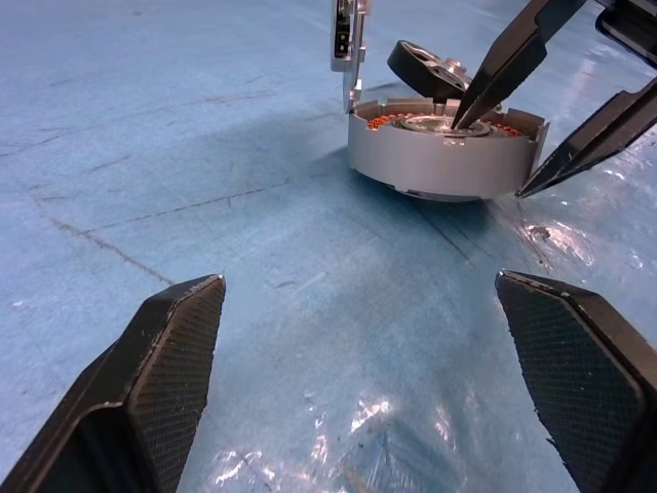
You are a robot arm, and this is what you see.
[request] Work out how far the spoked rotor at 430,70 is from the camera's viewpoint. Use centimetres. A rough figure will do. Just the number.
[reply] 25
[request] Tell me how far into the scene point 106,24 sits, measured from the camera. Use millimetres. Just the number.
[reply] 304
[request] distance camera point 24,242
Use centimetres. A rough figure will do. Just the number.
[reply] 15
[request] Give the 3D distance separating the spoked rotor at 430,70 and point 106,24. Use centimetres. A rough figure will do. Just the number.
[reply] 25
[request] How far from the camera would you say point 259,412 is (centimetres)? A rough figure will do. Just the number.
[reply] 12
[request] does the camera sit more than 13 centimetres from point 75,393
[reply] No.
